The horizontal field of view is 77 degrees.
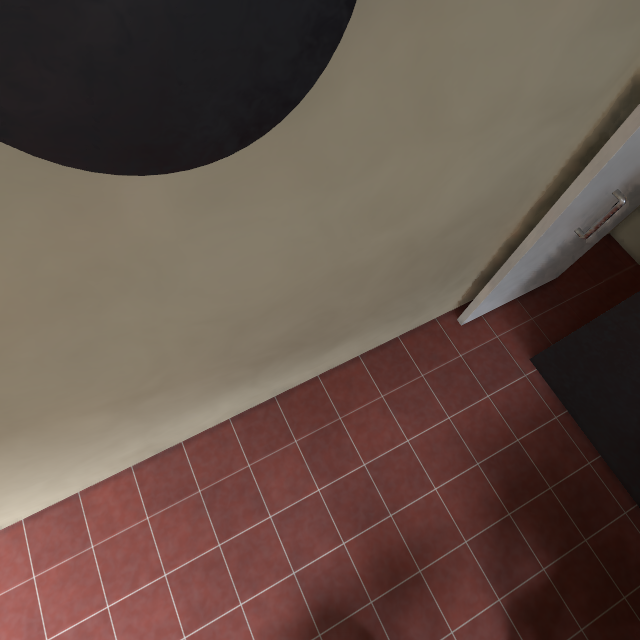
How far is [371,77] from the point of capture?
772 millimetres

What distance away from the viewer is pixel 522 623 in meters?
2.066

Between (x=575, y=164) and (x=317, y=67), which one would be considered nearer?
(x=317, y=67)

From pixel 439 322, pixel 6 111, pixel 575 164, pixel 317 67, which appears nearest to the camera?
pixel 6 111

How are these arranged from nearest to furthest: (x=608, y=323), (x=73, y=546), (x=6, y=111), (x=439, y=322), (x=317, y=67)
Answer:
(x=6, y=111)
(x=317, y=67)
(x=608, y=323)
(x=73, y=546)
(x=439, y=322)

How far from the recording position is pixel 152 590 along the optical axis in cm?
207.5

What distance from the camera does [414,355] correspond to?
8.643ft

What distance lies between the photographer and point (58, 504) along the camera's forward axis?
222.2cm

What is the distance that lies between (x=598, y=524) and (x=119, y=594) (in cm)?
261.1

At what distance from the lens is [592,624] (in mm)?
2073

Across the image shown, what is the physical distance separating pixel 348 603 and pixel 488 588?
29.28 inches

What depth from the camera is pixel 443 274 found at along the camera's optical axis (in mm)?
2018

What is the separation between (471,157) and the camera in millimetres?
1194

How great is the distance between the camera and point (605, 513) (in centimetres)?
228.7

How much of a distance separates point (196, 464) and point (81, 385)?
124.5 centimetres

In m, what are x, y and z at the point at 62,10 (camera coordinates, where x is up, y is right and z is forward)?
(0.309, -0.257, 0.402)

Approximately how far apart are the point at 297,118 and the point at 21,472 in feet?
5.737

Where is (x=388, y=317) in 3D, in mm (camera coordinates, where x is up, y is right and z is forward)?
(14, 375, 2205)

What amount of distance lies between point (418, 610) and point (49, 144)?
2.475m

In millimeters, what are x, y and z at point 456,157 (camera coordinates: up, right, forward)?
(466, 391, 1155)

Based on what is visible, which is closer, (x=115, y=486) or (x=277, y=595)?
(x=277, y=595)

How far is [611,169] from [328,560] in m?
2.209

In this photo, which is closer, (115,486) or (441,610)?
(441,610)
